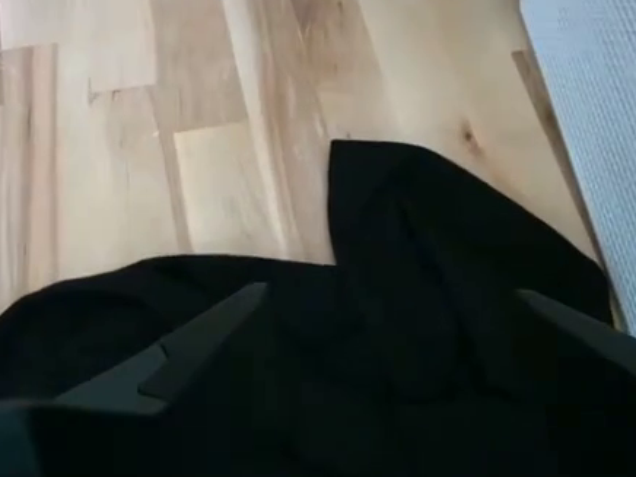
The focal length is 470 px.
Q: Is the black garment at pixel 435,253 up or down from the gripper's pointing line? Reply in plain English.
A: To aim directly at the black garment at pixel 435,253, the end effector must shift, in its own frame, down.
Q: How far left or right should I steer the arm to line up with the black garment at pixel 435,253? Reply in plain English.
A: The lateral shift required before the jaws line up with the black garment at pixel 435,253 is 3.5 cm to the right.
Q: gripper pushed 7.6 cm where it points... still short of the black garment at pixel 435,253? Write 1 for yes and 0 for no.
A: 1
